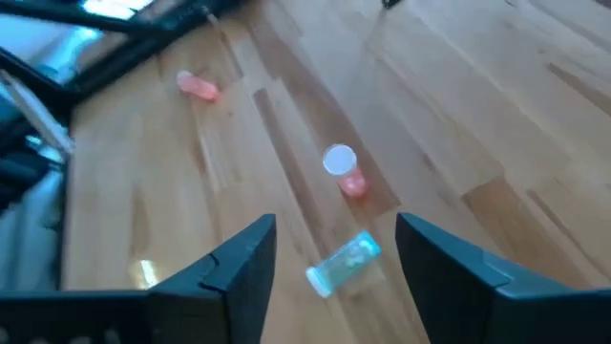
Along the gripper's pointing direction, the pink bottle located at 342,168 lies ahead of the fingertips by 134 mm.
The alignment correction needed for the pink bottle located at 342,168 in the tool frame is 12 mm right and 27 mm down.
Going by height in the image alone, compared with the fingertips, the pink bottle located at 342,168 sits higher.
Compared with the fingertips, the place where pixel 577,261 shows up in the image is lower.
